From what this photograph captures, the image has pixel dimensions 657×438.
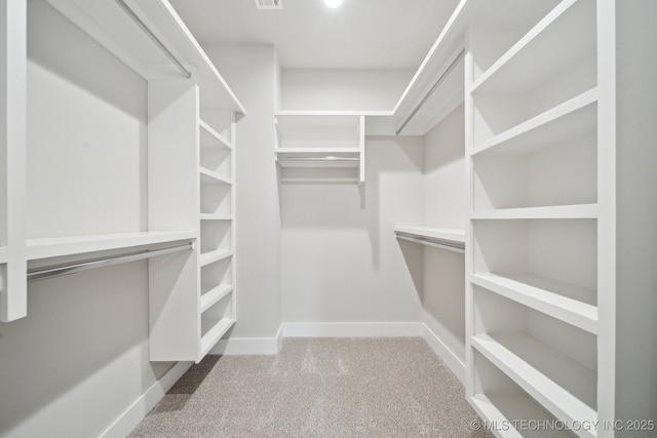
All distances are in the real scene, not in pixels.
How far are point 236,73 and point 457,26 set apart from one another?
1.63m

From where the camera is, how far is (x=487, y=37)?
3.67 ft

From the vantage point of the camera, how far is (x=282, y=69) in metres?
2.39

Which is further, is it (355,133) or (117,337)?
(355,133)

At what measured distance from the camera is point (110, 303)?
47.3 inches

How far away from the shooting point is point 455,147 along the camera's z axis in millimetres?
1879

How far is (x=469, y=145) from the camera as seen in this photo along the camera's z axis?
113 cm

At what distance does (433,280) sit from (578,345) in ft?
4.17

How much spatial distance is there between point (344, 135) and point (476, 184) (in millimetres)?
1485

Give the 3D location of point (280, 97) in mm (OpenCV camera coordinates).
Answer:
(-429, -1090, 2330)

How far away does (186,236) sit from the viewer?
4.36ft

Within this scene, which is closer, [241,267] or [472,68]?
[472,68]

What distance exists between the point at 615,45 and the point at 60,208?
67.9 inches

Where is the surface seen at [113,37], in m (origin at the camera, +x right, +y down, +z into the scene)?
(-0.94, -0.79, 1.13)

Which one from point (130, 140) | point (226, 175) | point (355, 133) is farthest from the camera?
point (355, 133)

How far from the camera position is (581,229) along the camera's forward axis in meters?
0.93

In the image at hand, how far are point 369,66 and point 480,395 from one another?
2484 mm

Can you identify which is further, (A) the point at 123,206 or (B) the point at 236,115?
(B) the point at 236,115

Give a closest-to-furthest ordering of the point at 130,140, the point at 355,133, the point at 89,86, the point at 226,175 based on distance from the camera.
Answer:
the point at 89,86
the point at 130,140
the point at 226,175
the point at 355,133

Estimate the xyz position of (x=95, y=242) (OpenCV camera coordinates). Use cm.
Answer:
(-73, 7, 81)

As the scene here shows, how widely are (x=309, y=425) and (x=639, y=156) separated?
1.65 meters

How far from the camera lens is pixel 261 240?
6.83 feet

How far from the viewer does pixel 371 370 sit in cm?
182
